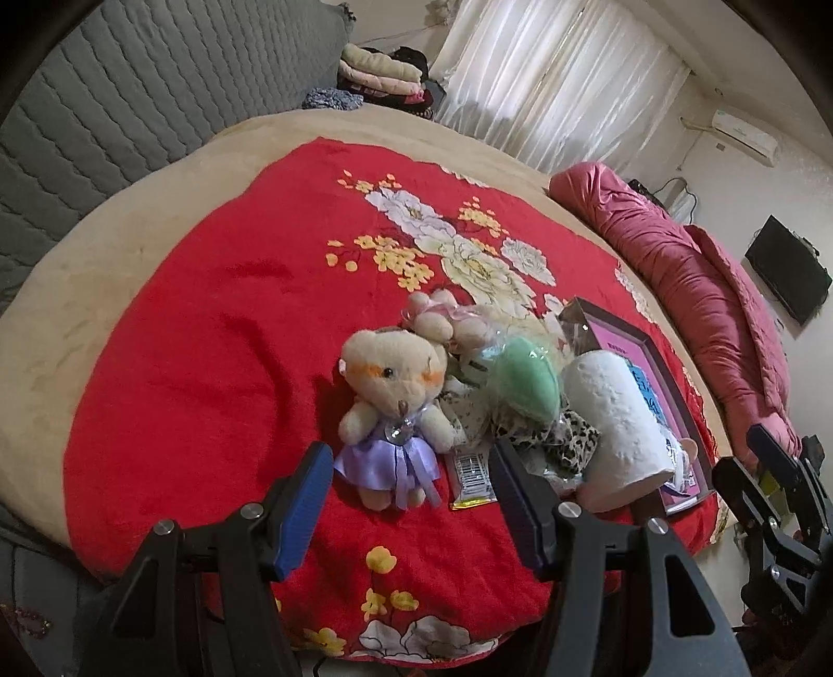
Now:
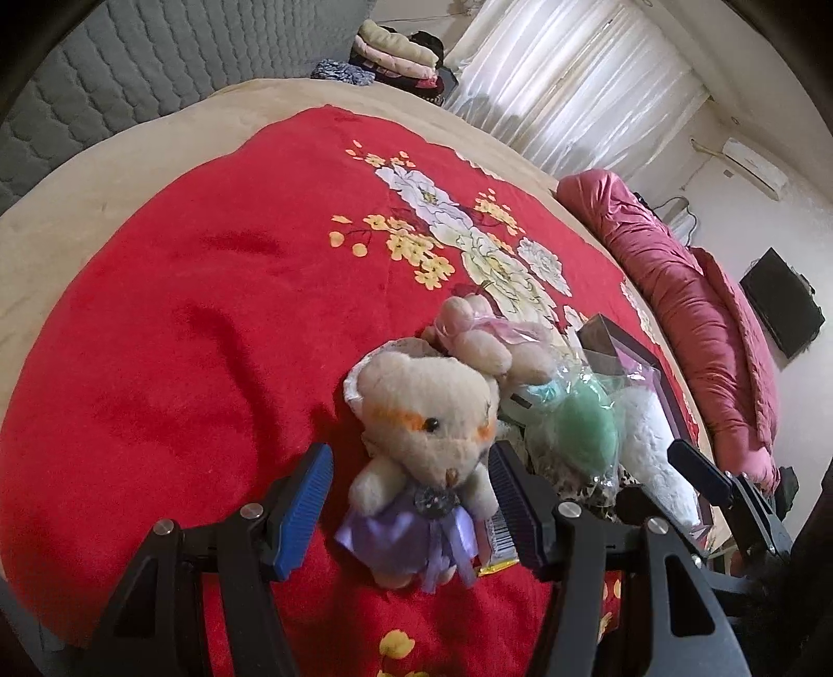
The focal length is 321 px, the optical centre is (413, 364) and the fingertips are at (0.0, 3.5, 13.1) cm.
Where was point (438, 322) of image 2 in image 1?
[404, 311]
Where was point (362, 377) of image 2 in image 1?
[344, 350]
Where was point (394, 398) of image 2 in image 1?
[363, 358]
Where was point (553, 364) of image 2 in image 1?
[488, 330]
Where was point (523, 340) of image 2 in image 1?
[467, 316]
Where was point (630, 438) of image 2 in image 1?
[590, 394]
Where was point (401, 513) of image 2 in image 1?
[375, 441]
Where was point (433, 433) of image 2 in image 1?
[388, 377]
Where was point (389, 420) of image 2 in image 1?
[360, 373]
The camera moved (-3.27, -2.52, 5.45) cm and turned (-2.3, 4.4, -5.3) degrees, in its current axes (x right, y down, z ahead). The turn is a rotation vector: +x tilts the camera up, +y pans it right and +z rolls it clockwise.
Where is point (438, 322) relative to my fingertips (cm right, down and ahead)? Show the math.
Match in image 1: (404, 311)
Lens distortion: small
Corrected for the turn = (404, 311) rotated by (2.3, -4.4, 5.3) degrees = (385, 296)
Shift in x = 385 − 438 = -53 px
Pixels from centre = 385 − 413 = -28 px
Depth = (focal length × move right − pixels from centre × move ahead) / shift = (321 × (-3.27) − (-28) × 5.45) / (-53) = (-1049.67 − (-152.6)) / (-53) = -897.07 / (-53) = 16.9 cm
Right of the camera = (x − centre x) × depth / focal length = (438 − 413) × 16.9 / 321 = 1.3 cm
Down from the camera = (y − centre y) × depth / focal length = (322 − 364) × 16.9 / 321 = -2.2 cm
From the fingertips = (right, down, depth) − fingertips = (1.3, -2.2, 16.9) − (0.0, 3.5, 13.1) = (1.3, -5.7, 3.8) cm
Between the fingers? no
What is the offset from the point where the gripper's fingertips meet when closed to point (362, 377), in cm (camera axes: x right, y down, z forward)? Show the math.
Match in image 1: (344, 350)
Lens distortion: small
Corrected for the turn = (344, 350) rotated by (2.3, -4.4, 5.3) degrees = (320, 329)
Shift in y = 329 − 377 = -48 px
Pixels from centre = 329 − 364 = -35 px
Depth = (focal length × move down − pixels from centre × move ahead) / shift = (321 × (-2.52) − (-35) × 5.45) / (-48) = (-808.92 − (-190.75)) / (-48) = -618.17 / (-48) = 12.9 cm
Right of the camera = (x − centre x) × depth / focal length = (362 − 413) × 12.9 / 321 = -2.0 cm
Down from the camera = (y − centre y) × depth / focal length = (377 − 364) × 12.9 / 321 = 0.5 cm
From the fingertips = (right, down, depth) − fingertips = (-2.0, 0.5, 12.9) − (0.0, 3.5, 13.1) = (-2.0, -3.0, -0.2) cm
Between the fingers? no
